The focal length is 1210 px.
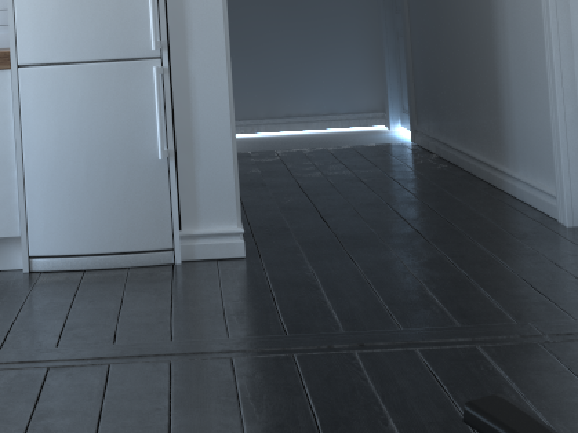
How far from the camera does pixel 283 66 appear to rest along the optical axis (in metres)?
9.70

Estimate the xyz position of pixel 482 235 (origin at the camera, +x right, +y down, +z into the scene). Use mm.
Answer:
(781, 61, 5254)

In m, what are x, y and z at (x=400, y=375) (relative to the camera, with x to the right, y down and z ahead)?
(0.28, 0.40, 3.41)

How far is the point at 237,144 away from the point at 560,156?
14.0 feet

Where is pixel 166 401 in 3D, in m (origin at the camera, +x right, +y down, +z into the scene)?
(-0.32, 0.46, 3.24)

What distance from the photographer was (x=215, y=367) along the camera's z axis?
3.52m

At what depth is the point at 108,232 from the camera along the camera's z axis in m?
4.84

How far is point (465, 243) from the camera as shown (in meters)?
5.10

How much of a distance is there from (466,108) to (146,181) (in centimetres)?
272

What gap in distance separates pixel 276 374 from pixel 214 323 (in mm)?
594

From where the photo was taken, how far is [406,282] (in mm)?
4465

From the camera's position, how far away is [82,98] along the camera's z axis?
4.75 metres

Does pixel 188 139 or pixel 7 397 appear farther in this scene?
pixel 188 139

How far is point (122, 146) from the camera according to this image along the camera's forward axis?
15.7ft

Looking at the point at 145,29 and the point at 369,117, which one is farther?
the point at 369,117

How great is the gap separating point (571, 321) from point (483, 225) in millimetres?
1607

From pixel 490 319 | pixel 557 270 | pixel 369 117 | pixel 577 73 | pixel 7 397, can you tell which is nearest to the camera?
pixel 7 397

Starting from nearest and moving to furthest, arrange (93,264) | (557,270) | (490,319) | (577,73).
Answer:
(490,319) < (557,270) < (93,264) < (577,73)

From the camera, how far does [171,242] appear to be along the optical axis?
489 centimetres

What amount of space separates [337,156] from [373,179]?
1.15m

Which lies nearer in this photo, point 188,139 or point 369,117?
point 188,139

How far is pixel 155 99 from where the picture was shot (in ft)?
15.7

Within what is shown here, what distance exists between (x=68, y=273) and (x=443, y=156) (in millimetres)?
3434
